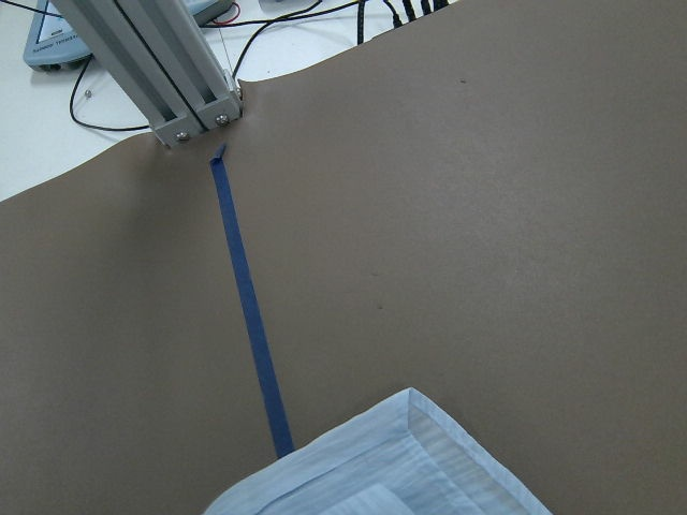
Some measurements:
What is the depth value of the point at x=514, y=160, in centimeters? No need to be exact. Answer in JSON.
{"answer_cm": 31}
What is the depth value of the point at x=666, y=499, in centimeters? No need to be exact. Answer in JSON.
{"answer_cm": 21}
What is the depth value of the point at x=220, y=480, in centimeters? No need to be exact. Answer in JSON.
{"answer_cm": 26}
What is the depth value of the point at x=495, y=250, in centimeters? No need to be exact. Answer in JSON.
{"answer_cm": 28}
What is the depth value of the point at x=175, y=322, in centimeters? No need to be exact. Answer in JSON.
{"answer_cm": 31}
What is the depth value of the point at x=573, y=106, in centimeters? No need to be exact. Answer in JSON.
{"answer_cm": 32}
